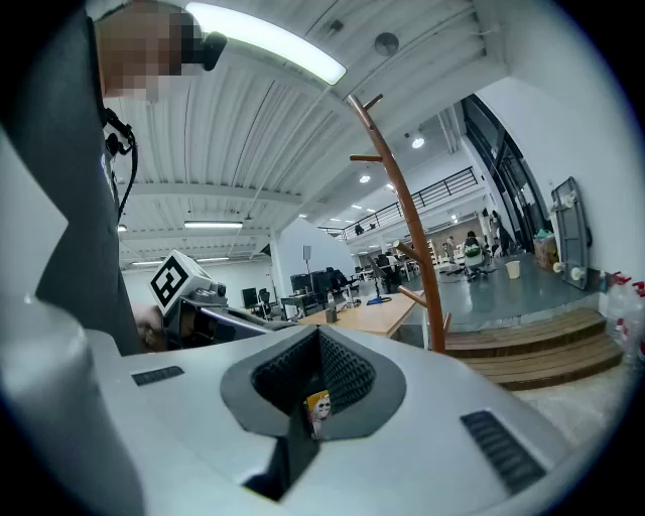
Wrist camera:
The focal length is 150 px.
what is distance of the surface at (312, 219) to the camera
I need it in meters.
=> 5.97m
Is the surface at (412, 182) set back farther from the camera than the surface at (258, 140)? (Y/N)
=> Y
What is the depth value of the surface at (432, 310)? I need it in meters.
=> 0.29m
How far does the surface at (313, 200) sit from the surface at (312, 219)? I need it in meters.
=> 3.02m
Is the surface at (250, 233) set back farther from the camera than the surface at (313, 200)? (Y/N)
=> Y
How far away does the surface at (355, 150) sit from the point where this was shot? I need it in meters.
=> 1.95m
